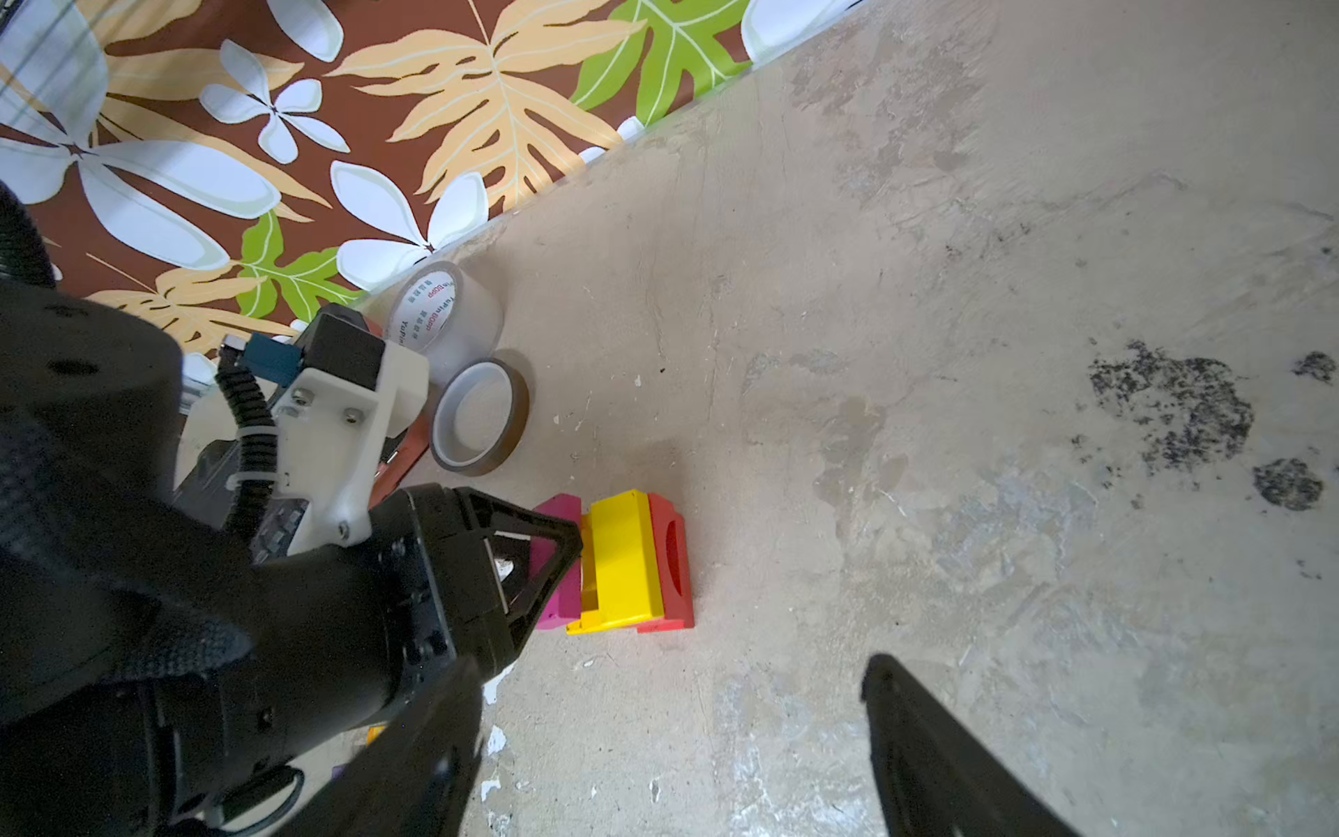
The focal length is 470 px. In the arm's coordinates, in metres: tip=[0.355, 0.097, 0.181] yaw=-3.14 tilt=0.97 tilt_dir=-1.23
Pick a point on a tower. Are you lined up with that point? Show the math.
Tower: pixel (623, 566)
Where the gripper would land if lowered straight down: (815, 660)
Gap right in the picture ≈ -0.076 m
Gap up in the picture ≈ 0.039 m
Picture right, in the arm's axes = (cos(yaw), sin(yaw)) = (cos(-3.14), sin(-3.14)) = (-1.000, -0.002)
Picture up, in the arm's axes = (-sin(yaw), cos(yaw)) = (0.002, -1.000)
Move = gap right × picture right + gap up × picture up = -0.076 × (-1.000, -0.002) + 0.039 × (0.002, -1.000) = (0.076, -0.039) m
Goal = tip + move = (0.355, 0.097) + (0.076, -0.039) = (0.431, 0.058) m
Length of the move = √(0.076² + (-0.039)²) = 0.085 m
Lined up (within 0.02 m)? 0.085 ≥ 0.02, so no
